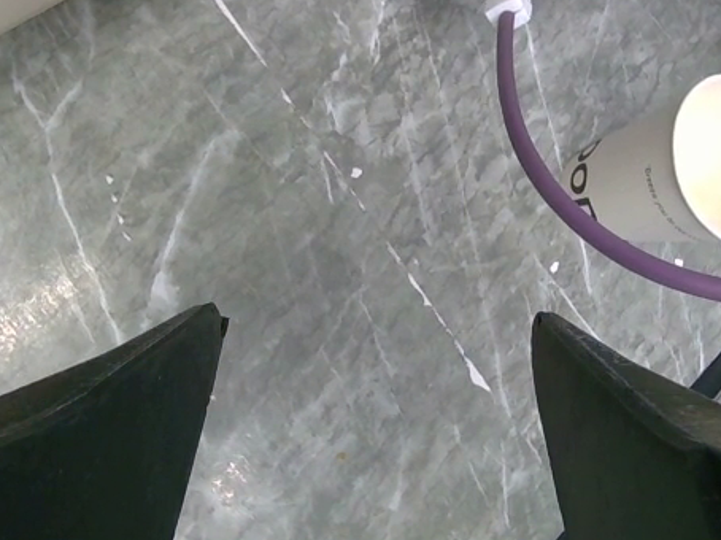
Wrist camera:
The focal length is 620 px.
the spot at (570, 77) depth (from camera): 40.5 centimetres
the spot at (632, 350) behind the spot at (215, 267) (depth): 8.4 centimetres
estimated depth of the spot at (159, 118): 32.0 centimetres
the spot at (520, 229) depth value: 38.5 centimetres
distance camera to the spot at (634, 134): 32.7 centimetres
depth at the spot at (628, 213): 33.9 centimetres
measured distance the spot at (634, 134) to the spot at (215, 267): 23.5 centimetres
